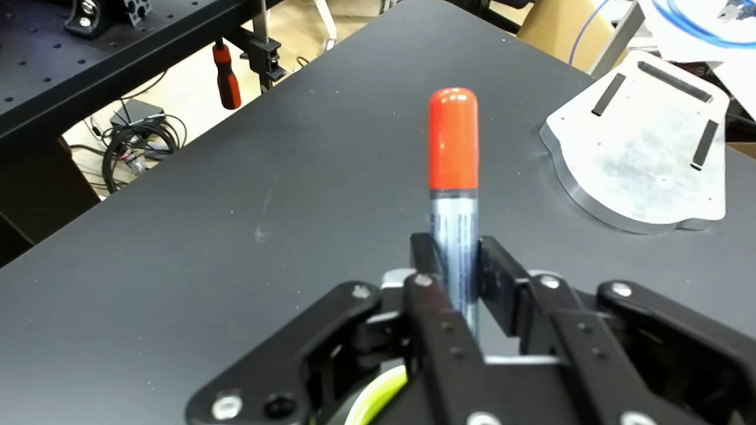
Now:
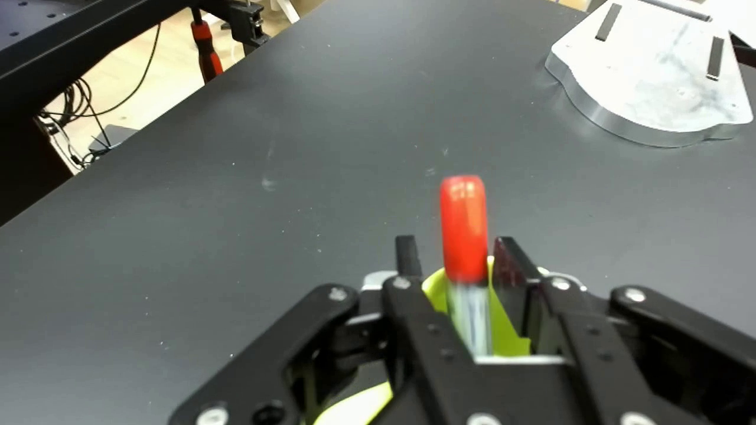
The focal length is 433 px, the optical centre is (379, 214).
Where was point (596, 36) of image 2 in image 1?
[593, 110]
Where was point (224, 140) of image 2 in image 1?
[226, 186]
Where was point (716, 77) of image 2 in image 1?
[700, 166]
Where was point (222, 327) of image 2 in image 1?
[203, 373]
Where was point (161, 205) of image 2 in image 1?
[163, 247]
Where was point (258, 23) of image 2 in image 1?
[275, 59]
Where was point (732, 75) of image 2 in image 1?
[716, 165]
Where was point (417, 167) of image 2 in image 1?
[399, 230]
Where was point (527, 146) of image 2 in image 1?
[506, 218]
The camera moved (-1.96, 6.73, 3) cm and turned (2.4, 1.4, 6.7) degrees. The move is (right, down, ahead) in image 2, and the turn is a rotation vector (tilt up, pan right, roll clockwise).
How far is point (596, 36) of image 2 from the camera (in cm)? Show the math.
Match in image 1: (593, 110)
Lens distortion: small
Without the rotation = (593, 110) rotated by (-2.4, -1.4, -6.7) degrees = (566, 107)
Shift in y = 107 - 36 = 71 px
Pixels from centre = 107 - 214 = -107 px
Depth = (focal length * move down - pixels from centre * move ahead) / shift = (433 * 6.73 - (-107) * 3) / 71 = (2914.09 - (-321)) / 71 = 3235.09 / 71 = 45.6 cm
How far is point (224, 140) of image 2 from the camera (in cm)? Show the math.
Match in image 1: (226, 186)
Lens distortion: small
Without the rotation = (226, 186) rotated by (-2.4, -1.4, -6.7) degrees = (213, 223)
Shift in y = 223 - 140 = 83 px
Pixels from centre = 223 - 214 = 9 px
Depth = (focal length * move down - pixels from centre * move ahead) / shift = (433 * 6.73 - 9 * 3) / 83 = (2914.09 - 27) / 83 = 2887.09 / 83 = 34.8 cm
